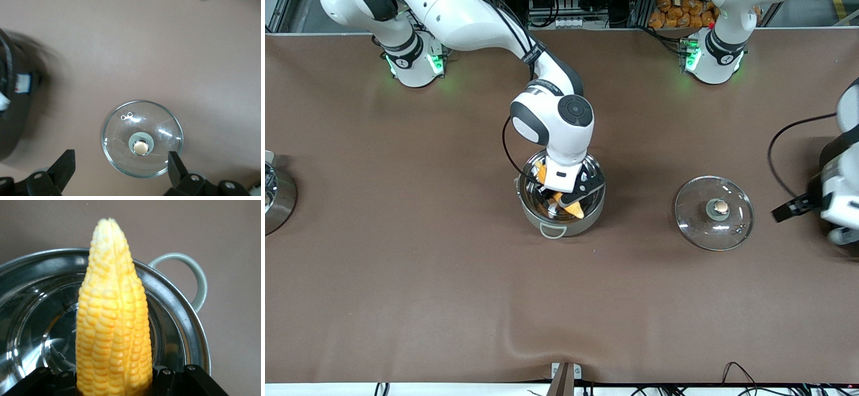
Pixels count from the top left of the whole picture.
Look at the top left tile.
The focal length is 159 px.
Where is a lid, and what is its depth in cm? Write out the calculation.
Location: (122, 143)
Endpoints: (118, 169), (165, 108)
Size in pixels = √((165 - 118)² + (169 - 108)²) = 77 px
Actual size ≈ 24.2 cm
Depth = focal length × actual size / size in pixels = 159 × 24.2 / 77 = 50.0 cm
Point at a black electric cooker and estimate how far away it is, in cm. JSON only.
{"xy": [13, 102], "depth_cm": 35.7}
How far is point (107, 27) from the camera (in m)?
0.445
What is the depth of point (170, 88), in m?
0.454
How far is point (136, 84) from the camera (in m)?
0.460
